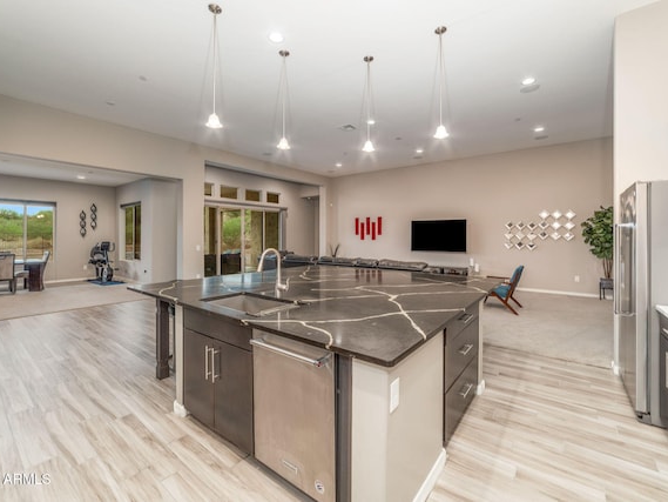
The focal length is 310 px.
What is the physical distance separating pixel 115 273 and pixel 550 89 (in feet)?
37.4

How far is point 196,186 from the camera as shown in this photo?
6778 millimetres

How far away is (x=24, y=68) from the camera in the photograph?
3.84 meters

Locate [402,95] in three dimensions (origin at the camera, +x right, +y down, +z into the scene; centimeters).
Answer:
(98, -222, 446)

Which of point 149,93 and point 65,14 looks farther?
point 149,93

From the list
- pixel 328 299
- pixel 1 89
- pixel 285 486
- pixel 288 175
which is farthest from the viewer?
pixel 288 175

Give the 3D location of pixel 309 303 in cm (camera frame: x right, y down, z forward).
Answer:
(-15, 34, 201)

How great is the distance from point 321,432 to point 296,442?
207mm

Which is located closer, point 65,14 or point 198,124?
point 65,14

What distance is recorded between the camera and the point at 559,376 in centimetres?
287

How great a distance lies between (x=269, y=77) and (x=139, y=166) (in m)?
3.45

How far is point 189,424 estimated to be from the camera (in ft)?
7.24

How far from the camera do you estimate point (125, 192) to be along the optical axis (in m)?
9.28

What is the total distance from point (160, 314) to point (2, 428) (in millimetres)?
1144

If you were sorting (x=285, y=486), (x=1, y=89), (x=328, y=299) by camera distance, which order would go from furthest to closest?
1. (x=1, y=89)
2. (x=328, y=299)
3. (x=285, y=486)

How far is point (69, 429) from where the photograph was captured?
2.17 meters

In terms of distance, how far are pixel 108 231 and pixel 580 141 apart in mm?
12729

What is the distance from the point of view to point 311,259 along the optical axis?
6217 millimetres

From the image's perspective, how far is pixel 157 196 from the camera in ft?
25.1

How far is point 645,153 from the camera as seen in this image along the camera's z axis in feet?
8.65

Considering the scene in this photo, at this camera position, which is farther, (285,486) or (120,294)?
(120,294)

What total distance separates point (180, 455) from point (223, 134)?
5.72 m

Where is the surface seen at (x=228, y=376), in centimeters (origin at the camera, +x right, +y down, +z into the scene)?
(-62, 74, 185)
